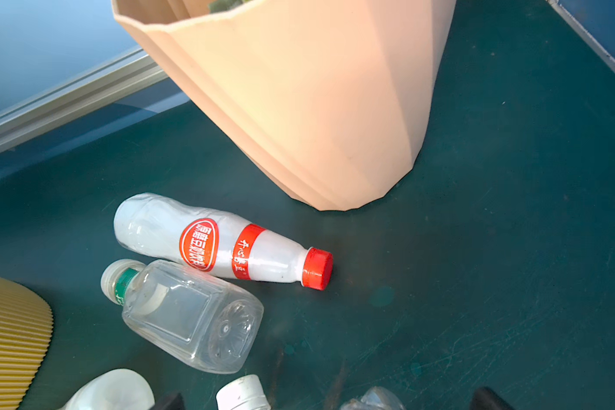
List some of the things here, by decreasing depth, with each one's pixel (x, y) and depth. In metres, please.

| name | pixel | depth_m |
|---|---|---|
| white plastic bottle | [220, 244] | 0.240 |
| clear plastic bottle | [210, 324] | 0.198 |

